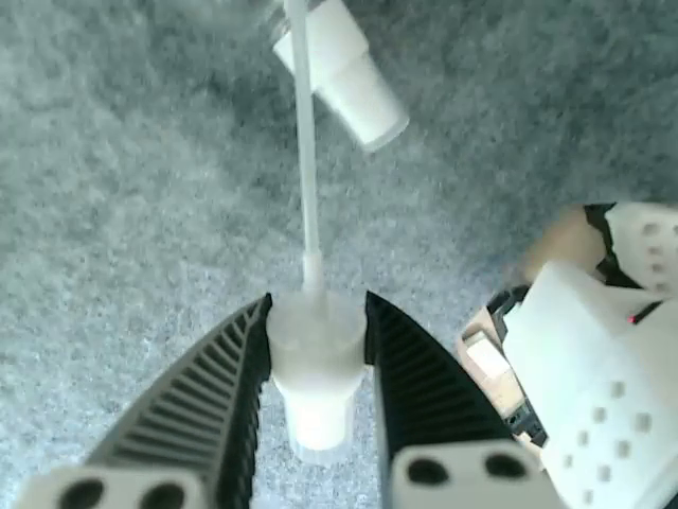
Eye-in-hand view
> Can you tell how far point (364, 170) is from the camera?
Maybe 165 mm.
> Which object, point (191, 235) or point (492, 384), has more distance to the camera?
Point (492, 384) is further.
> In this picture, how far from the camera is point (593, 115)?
It's about 164 mm away.
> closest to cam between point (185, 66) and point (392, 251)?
Should be point (185, 66).
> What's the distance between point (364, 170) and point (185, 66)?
roughly 67 mm
